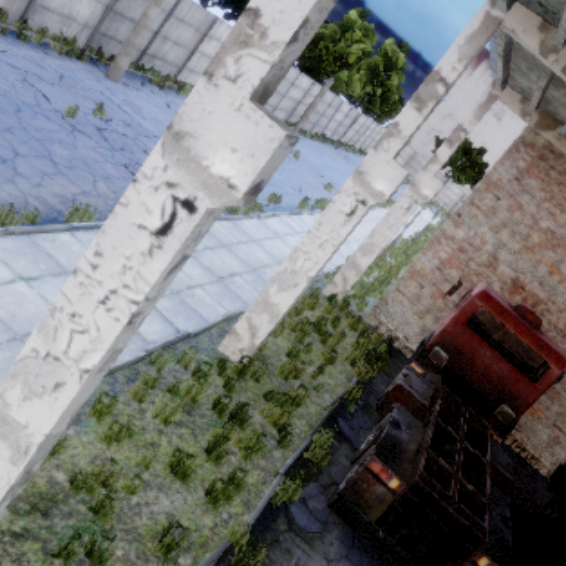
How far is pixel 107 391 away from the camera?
28.5 ft

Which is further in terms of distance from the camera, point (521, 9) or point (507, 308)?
point (507, 308)

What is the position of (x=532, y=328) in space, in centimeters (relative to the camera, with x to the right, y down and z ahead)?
(609, 110, 1326)

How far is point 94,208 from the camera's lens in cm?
1247

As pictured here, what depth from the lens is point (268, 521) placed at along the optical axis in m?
8.37

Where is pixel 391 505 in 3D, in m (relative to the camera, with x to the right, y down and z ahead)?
(1.73, 3.50, 8.85)

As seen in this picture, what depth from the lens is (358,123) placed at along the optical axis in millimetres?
56561

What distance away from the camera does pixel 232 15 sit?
38.4 meters

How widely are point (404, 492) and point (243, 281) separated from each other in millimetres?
7737

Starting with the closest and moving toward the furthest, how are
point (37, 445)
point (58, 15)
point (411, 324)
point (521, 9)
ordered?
point (37, 445), point (521, 9), point (411, 324), point (58, 15)

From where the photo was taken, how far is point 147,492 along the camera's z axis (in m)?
7.58

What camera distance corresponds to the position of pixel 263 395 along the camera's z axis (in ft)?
36.0

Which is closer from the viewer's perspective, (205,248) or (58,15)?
(205,248)

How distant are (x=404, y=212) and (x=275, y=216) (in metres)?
6.15

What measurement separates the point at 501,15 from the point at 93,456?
8732 mm

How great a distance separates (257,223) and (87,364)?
48.5 feet

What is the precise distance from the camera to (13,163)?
1263 centimetres

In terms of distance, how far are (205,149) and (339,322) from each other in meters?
12.1

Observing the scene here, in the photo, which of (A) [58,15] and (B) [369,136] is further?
(B) [369,136]

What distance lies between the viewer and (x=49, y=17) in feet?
68.7

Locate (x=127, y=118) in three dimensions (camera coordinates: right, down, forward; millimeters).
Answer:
(-4796, -5255, 19766)

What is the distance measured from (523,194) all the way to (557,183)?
1001 millimetres

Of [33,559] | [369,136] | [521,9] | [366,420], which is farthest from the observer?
[369,136]
